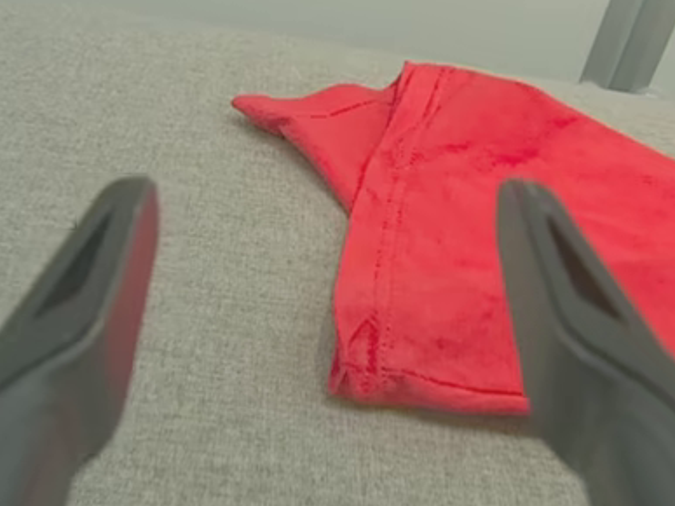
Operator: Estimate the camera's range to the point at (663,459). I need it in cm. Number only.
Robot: 7.3
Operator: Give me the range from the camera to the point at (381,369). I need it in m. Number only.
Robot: 0.243
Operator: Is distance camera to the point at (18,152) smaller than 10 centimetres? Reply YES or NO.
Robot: NO
